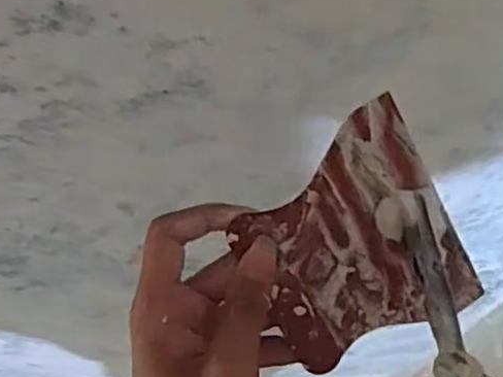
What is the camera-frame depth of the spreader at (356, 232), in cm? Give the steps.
Edges: (365, 102), (463, 310)
Physical size across the view ~ 11.7 cm
Size in the image = sqrt((463 - 365)**2 + (310 - 102)**2) = 230 px
Focal length ~ 720 px
Depth = focal length * physical size / size in the image = 720 * 11.7 / 230 = 36.6 cm
